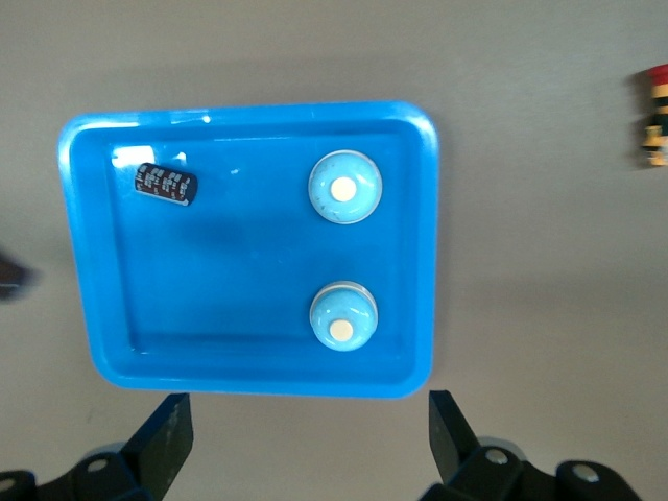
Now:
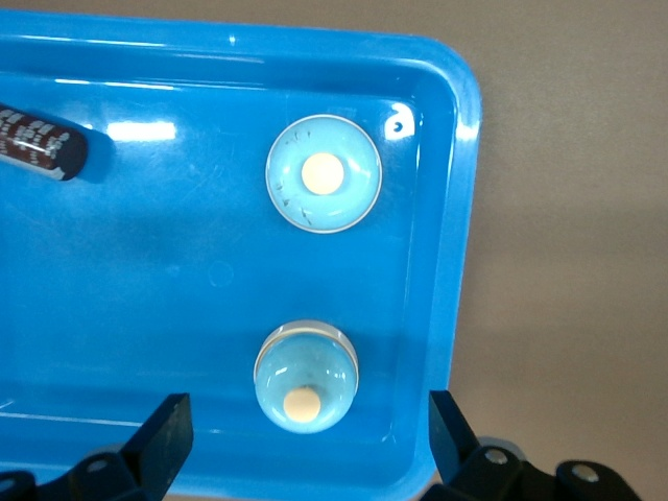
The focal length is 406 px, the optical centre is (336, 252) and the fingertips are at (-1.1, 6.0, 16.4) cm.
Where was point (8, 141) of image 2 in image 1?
[159, 187]
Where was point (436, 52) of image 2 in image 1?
[406, 109]
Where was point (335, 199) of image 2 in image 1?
[352, 203]
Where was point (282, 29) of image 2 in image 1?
[311, 105]
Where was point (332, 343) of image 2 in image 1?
[358, 294]
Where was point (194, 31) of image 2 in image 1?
[261, 111]
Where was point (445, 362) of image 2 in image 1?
[430, 305]
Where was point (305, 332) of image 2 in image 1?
[340, 287]
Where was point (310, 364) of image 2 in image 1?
[345, 307]
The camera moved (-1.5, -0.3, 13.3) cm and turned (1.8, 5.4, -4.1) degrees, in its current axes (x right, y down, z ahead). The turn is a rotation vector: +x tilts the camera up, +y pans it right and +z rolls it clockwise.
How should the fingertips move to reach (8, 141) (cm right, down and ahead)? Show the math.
Same point in image 1: (159, 187)
Lens distortion: small
Corrected for the turn = (159, 187) rotated by (-1.8, -5.4, 4.1) degrees = (117, 183)
Parallax in x = 117 - 8 = 109 px
Pixels from centre = 117 - 336 = -219 px
Depth = (focal length * move right - pixels from centre * move ahead) / parallax = (406 * (-1.5) - (-219) * 13.3) / 109 = (-609 - (-2912.7)) / 109 = 2303.7 / 109 = 21.1 cm
Right of the camera: about -17.3 cm
Down from the camera: about -5.8 cm
From the fingertips = (right, down, depth) - fingertips = (-17.3, -5.8, 21.1) - (-1.1, 6.0, 16.4) = (-16.2, -11.8, 4.7) cm
Would closing now pinch that exact spot? no
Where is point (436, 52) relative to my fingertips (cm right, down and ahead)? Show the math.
Same point in image 1: (406, 109)
Lens distortion: small
Corrected for the turn = (406, 109) rotated by (-1.8, -5.4, 4.1) degrees = (376, 129)
Parallax in y = 129 - 52 = 77 px
Pixels from centre = 129 - 252 = -123 px
Depth = (focal length * move down - pixels from centre * move ahead) / parallax = (406 * (-0.3) - (-123) * 13.3) / 77 = (-121.8 - (-1635.9)) / 77 = 1514.1 / 77 = 19.7 cm
Right of the camera = (x - centre x) * depth / focal length = (436 - 336) * 19.7 / 406 = 4.9 cm
Down from the camera = (y - centre y) * depth / focal length = (52 - 252) * 19.7 / 406 = -9.7 cm
From the fingertips = (right, down, depth) - fingertips = (4.9, -9.7, 19.7) - (-1.1, 6.0, 16.4) = (6.0, -15.7, 3.3) cm
Would closing now pinch that exact spot? no
